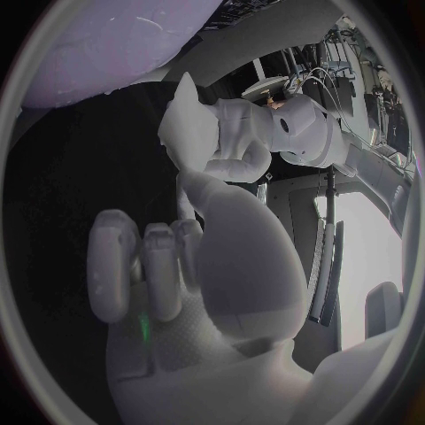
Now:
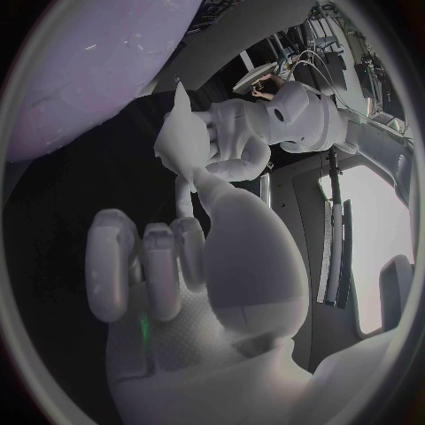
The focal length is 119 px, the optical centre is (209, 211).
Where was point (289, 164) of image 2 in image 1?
[287, 178]
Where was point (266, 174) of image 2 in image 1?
[264, 184]
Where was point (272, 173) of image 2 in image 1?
[269, 184]
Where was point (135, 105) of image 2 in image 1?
[143, 89]
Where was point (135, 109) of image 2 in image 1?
[143, 94]
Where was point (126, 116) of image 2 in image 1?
[132, 99]
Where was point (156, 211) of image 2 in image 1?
[150, 199]
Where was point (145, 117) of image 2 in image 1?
[151, 104]
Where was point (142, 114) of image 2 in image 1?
[148, 101]
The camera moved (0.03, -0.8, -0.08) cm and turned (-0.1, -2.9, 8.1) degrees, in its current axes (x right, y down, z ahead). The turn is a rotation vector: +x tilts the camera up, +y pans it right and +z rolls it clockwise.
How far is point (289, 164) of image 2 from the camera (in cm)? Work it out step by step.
Match in image 1: (287, 178)
Lens distortion: too large to triangulate
Estimated depth: about 239.3 cm
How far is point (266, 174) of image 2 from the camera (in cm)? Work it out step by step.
Match in image 1: (264, 184)
Lens distortion: too large to triangulate
Estimated depth: about 274.2 cm
